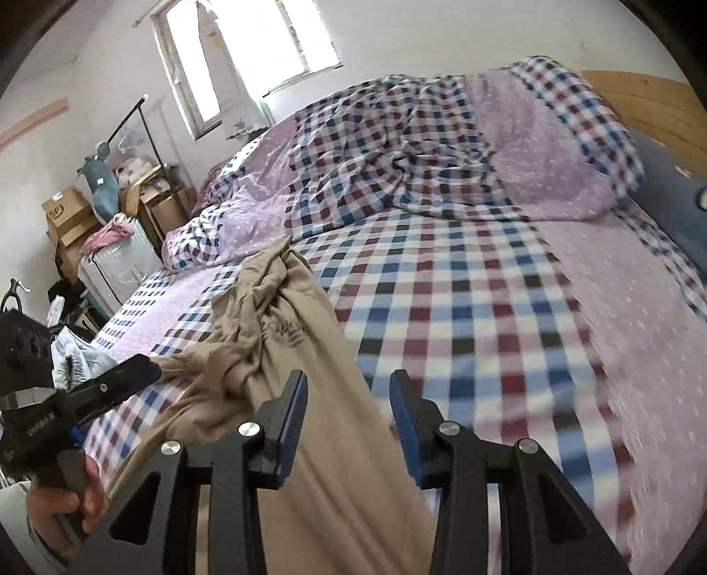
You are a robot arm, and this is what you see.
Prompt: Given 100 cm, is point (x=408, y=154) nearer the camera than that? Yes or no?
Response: yes

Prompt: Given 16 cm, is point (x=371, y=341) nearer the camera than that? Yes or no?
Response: no

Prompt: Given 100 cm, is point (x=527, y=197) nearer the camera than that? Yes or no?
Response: yes

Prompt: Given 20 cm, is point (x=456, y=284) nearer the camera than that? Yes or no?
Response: no

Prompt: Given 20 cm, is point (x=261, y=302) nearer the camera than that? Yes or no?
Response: no

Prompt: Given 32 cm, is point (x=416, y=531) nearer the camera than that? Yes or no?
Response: yes

